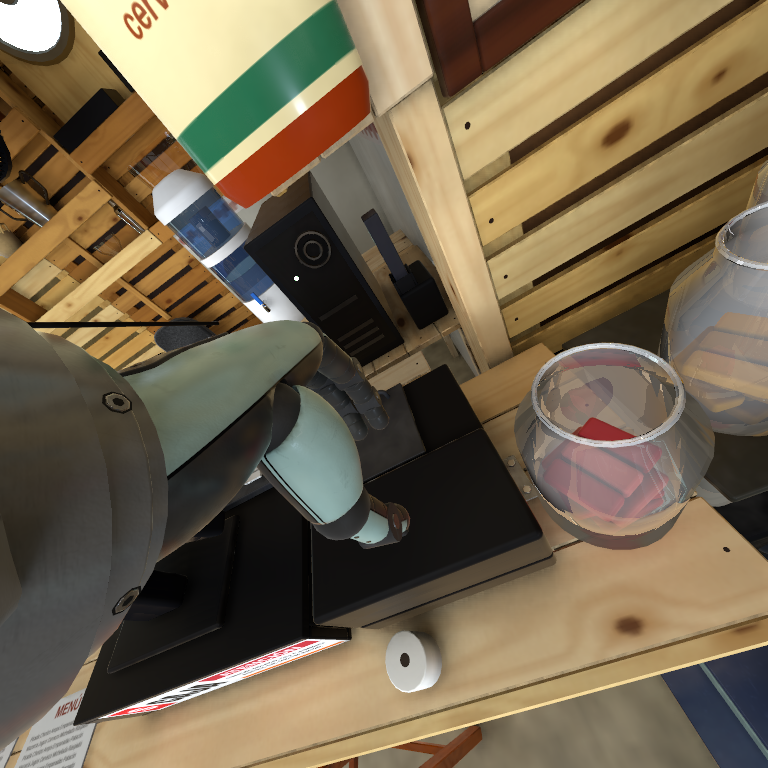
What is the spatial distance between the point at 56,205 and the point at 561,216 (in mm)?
2410

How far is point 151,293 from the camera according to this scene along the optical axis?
201.0 cm

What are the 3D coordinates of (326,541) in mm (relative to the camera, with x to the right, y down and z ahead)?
(-82, 224, 426)

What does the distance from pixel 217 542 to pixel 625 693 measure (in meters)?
1.29

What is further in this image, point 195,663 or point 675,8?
point 195,663

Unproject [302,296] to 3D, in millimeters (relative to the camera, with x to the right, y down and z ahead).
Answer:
(-195, -209, 716)

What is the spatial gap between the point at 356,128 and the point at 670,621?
67.3 centimetres

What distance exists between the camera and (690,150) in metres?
0.46

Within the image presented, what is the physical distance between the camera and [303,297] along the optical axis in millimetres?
718

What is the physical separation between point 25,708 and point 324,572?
0.43 m

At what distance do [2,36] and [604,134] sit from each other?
7.449 ft

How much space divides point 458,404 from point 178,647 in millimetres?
603

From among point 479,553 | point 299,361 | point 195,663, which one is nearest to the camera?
point 299,361

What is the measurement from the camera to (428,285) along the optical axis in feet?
2.54

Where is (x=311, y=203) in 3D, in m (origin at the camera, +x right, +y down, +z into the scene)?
(-0.144, -0.359, 0.595)

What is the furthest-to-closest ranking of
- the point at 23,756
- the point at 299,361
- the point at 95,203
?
the point at 95,203 > the point at 23,756 > the point at 299,361

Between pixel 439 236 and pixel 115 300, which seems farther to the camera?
pixel 115 300

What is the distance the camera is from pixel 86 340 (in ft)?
6.86

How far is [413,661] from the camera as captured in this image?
0.39m

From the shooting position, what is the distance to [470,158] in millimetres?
410

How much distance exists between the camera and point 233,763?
18.31 inches

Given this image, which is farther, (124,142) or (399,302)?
(124,142)

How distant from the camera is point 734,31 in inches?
14.83
